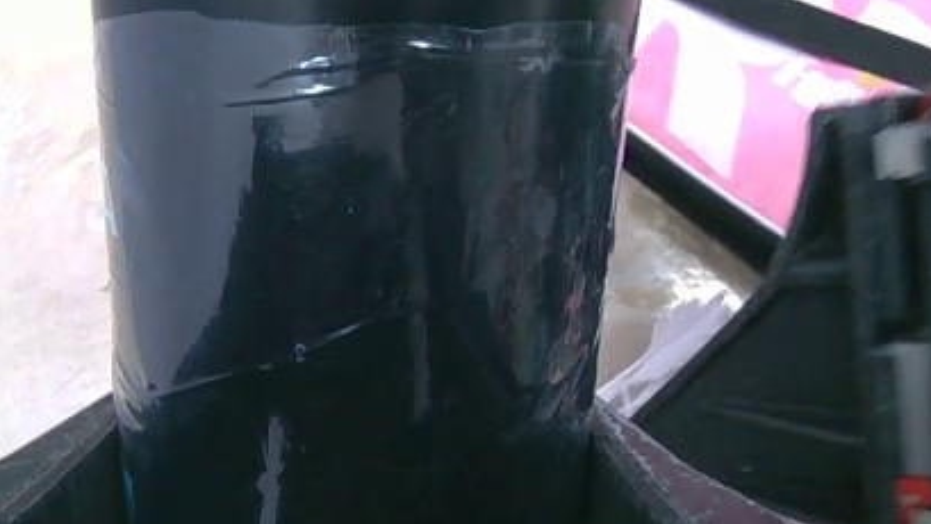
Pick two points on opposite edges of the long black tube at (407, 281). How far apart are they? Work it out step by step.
Physical size ≈ 5.8 cm
Opposite edges: (112, 281), (604, 281)
Size in pixels = 604 - 112 = 492 px
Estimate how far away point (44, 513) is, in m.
0.10
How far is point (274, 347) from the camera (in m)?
0.09
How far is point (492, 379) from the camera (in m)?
0.10
